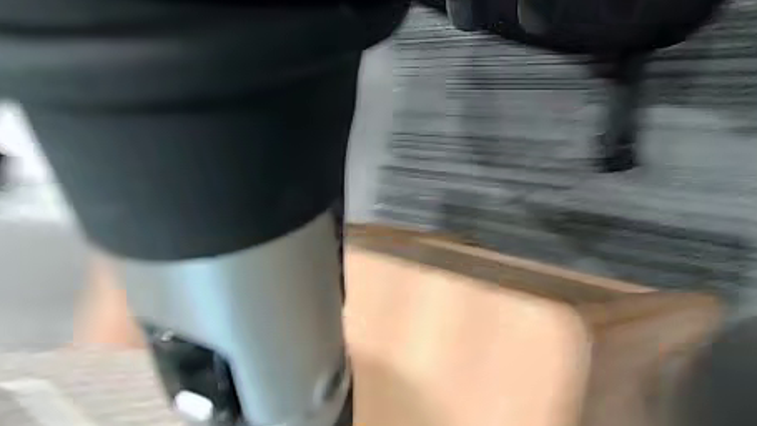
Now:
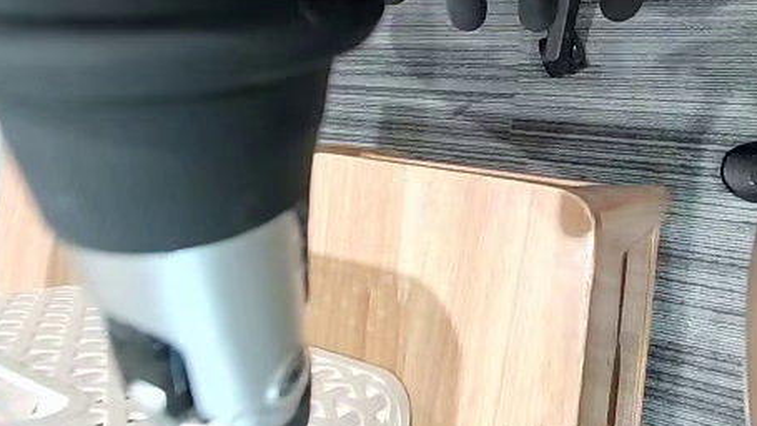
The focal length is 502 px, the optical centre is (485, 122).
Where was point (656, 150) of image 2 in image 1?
[710, 255]
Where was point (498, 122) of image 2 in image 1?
[551, 213]
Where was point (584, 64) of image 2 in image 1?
[639, 162]
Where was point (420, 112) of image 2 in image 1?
[478, 198]
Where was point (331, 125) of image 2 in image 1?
[397, 204]
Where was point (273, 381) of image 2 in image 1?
on the gripper
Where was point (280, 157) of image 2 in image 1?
on the gripper
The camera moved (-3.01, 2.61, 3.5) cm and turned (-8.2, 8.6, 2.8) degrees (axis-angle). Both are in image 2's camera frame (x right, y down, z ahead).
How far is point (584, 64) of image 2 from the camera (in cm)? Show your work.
Same point in image 1: (639, 162)
Lens distortion: small
Without the rotation = (639, 162) rotated by (8.2, -8.6, -2.8) degrees = (559, 84)
Disparity in x = 559 - 584 = -25 px
Pixels from centre = 559 - 485 = 74 px
Depth = (focal length × move right - pixels from centre × move ahead) / disparity = (502 × (-3.01) - 74 × 3.5) / (-25) = (-1511.02 - 259) / (-25) = -1770.02 / (-25) = 70.8 cm
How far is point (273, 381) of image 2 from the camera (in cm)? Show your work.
Same point in image 1: it moves with the camera, so can't triangulate
Depth ≈ 6.9 cm
